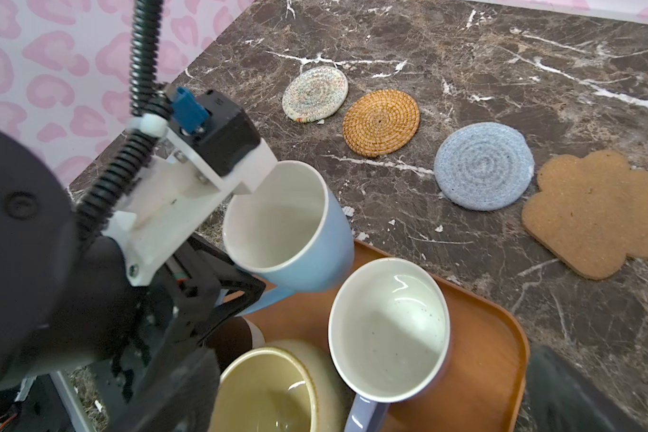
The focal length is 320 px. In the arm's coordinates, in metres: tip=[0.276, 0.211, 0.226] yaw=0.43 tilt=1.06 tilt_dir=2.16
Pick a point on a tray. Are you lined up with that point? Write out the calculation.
Tray: pixel (463, 414)
Spot straight below the gripper: (423, 384)
Error right in the picture: about 0.018 m
Error up in the picture: about -0.017 m
Picture right, in the arm's axes = (cos(yaw), sin(yaw)) = (cos(0.43), sin(0.43)) = (0.909, 0.417)
Picture up, in the arm's axes = (-sin(yaw), cos(yaw)) = (-0.417, 0.909)
Move = error right * picture right + error up * picture up = 0.018 * (0.909, 0.417) + (-0.017) * (-0.417, 0.909) = (0.023, -0.008) m
New position = tip + move = (0.276, 0.211) + (0.023, -0.008) = (0.299, 0.203) m
Distance to move = sqrt(0.023^2 + (-0.008)^2) = 0.024 m
Lined up (within 0.02 m)? 0.024 >= 0.02, so no
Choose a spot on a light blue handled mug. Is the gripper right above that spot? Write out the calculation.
Light blue handled mug: pixel (310, 254)
Spot straight below the gripper: (423, 384)
Error right in the picture: about -0.063 m
Error up in the picture: about 0.071 m
Picture right, in the arm's axes = (cos(yaw), sin(yaw)) = (cos(0.43), sin(0.43)) = (0.909, 0.417)
Picture up, in the arm's axes = (-sin(yaw), cos(yaw)) = (-0.417, 0.909)
Move = error right * picture right + error up * picture up = -0.063 * (0.909, 0.417) + 0.071 * (-0.417, 0.909) = (-0.087, 0.038) m
New position = tip + move = (0.276, 0.211) + (-0.087, 0.038) = (0.189, 0.249) m
Distance to move = sqrt((-0.087)^2 + 0.038^2) = 0.095 m
Lined up (within 0.02 m)? 0.095 >= 0.02, so no
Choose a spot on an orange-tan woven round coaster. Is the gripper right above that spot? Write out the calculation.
Orange-tan woven round coaster: pixel (383, 117)
Spot straight below the gripper: (423, 384)
Error right in the picture: about -0.035 m
Error up in the picture: about 0.294 m
Picture right, in the arm's axes = (cos(yaw), sin(yaw)) = (cos(0.43), sin(0.43)) = (0.909, 0.417)
Picture up, in the arm's axes = (-sin(yaw), cos(yaw)) = (-0.417, 0.909)
Move = error right * picture right + error up * picture up = -0.035 * (0.909, 0.417) + 0.294 * (-0.417, 0.909) = (-0.154, 0.253) m
New position = tip + move = (0.276, 0.211) + (-0.154, 0.253) = (0.122, 0.464) m
Distance to move = sqrt((-0.154)^2 + 0.253^2) = 0.296 m
Lined up (within 0.02 m)? 0.296 >= 0.02, so no
